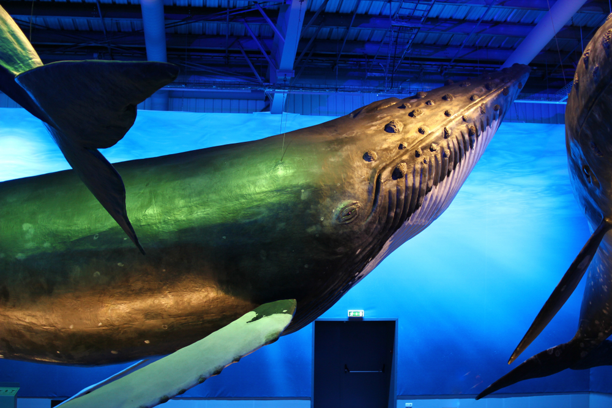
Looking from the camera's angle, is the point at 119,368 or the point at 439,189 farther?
the point at 119,368

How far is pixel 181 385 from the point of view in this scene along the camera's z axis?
1116mm

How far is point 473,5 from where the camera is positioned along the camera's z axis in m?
8.73

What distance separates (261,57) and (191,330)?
1055 centimetres

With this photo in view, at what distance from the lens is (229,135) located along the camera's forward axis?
1020 centimetres

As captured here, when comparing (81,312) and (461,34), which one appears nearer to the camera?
(81,312)

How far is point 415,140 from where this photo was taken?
5.87 ft

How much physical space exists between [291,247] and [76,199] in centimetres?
90

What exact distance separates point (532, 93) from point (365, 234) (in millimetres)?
12437

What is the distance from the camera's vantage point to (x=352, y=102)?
10773mm

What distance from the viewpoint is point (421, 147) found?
1.78 metres

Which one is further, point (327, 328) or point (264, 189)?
point (327, 328)

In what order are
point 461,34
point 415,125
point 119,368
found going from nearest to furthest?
point 415,125
point 119,368
point 461,34

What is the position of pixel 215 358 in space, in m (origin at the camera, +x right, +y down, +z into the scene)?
(-0.28, 0.47, 1.20)

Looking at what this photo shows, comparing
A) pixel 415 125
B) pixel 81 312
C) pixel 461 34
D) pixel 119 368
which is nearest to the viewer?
pixel 81 312

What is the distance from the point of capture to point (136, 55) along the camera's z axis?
35.1 ft

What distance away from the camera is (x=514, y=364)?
9.73m

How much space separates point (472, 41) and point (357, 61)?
312 centimetres

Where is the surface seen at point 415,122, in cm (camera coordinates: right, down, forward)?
(51, -38, 183)

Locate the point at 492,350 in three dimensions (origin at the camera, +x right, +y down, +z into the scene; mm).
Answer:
(4768, 3730, 10047)

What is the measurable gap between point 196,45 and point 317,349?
852cm

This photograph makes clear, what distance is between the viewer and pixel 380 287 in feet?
31.7

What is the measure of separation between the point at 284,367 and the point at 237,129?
6.03 metres
